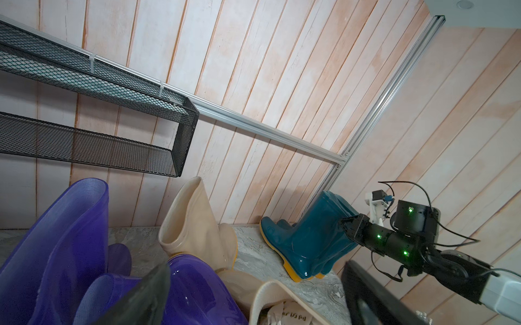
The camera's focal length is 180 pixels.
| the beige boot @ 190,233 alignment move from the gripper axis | 0.109 metres to the left and 0.144 metres down |
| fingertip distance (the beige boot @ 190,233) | 0.244 metres |
